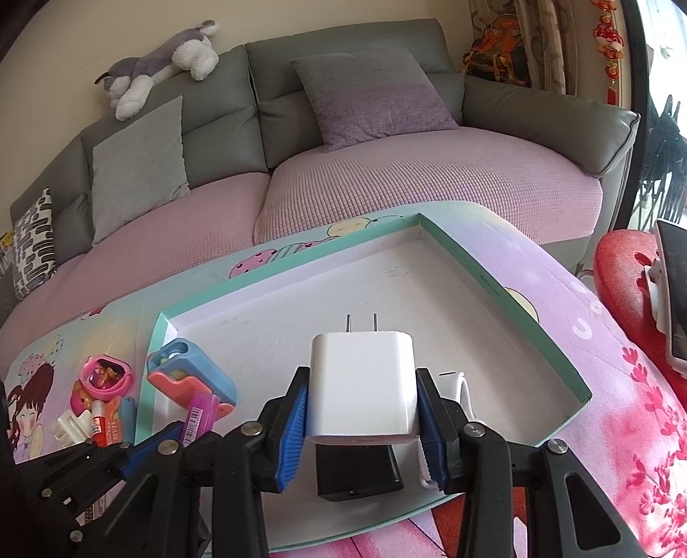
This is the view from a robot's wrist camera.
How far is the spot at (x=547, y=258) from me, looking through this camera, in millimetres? I'd estimate 247 mm.
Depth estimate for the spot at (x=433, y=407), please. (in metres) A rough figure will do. Roughly 0.08 m from the viewpoint.
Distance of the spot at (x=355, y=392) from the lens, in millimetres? Approximately 96 mm.
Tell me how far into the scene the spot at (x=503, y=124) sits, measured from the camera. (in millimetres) It's 701 mm away.
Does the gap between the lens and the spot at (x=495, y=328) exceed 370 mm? No
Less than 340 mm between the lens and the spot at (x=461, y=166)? No
